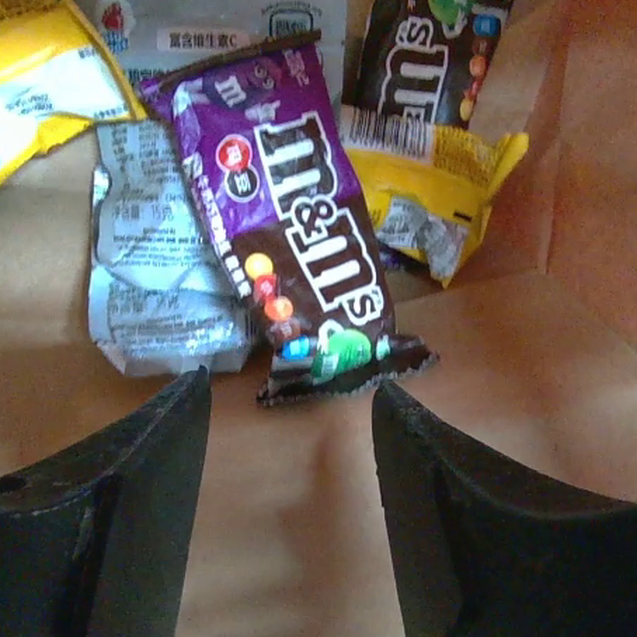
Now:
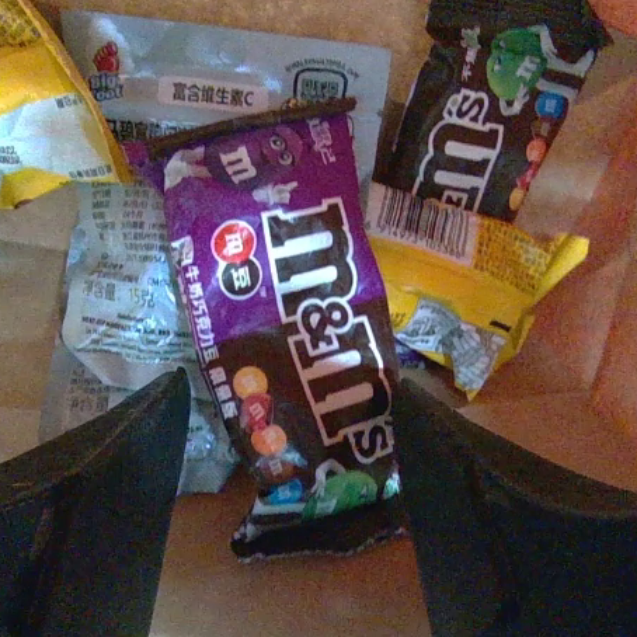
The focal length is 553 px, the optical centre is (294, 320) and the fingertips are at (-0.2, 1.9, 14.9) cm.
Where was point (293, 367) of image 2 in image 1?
[292, 252]
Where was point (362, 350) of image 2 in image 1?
[347, 235]
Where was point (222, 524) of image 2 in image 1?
[247, 388]
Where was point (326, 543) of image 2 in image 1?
[333, 387]
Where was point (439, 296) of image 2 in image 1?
[408, 192]
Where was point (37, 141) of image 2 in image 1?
[65, 88]
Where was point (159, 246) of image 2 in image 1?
[172, 167]
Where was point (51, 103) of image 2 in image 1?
[74, 54]
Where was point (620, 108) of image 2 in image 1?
[547, 25]
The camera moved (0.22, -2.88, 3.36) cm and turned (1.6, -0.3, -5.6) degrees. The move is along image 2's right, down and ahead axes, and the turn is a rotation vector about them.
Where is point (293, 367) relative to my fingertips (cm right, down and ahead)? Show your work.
In image 1: (292, 252)
Lens distortion: small
Corrected for the turn = (292, 252) rotated by (-1.6, 0.3, 5.6) degrees = (301, 268)
Shift in y = 268 - 367 = -99 px
Pixels from centre = 268 - 320 = -52 px
Depth = (focal length · move down - pixels from centre · move ahead) / shift = (553 · (-2.88) - (-52) · 3.36) / (-99) = (-1592.64 - (-174.72)) / (-99) = -1417.92 / (-99) = 14.3 cm
Right of the camera = (x - centre x) · depth / focal length = (293 - 294) · 14.3 / 553 = 0.0 cm
Down from the camera = (y - centre y) · depth / focal length = (367 - 320) · 14.3 / 553 = 1.2 cm
From the fingertips = (right, down, depth) - fingertips = (0.0, 1.2, 14.3) - (-0.2, 1.9, 14.9) = (0.2, -0.7, -0.6) cm
Between the fingers? yes
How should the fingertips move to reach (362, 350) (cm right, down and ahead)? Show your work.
In image 1: (347, 235)
Lens distortion: small
Corrected for the turn = (347, 235) rotated by (-1.6, 0.3, 5.6) degrees = (357, 256)
Shift in y = 256 - 350 = -94 px
Pixels from centre = 256 - 320 = -64 px
Depth = (focal length · move down - pixels from centre · move ahead) / shift = (553 · (-2.88) - (-64) · 3.36) / (-94) = (-1592.64 - (-215.04)) / (-94) = -1377.6 / (-94) = 14.7 cm
Right of the camera = (x - centre x) · depth / focal length = (362 - 294) · 14.7 / 553 = 1.8 cm
Down from the camera = (y - centre y) · depth / focal length = (350 - 320) · 14.7 / 553 = 0.8 cm
From the fingertips = (right, down, depth) - fingertips = (1.8, 0.8, 14.7) - (-0.2, 1.9, 14.9) = (2.0, -1.1, -0.2) cm
Between the fingers? maybe
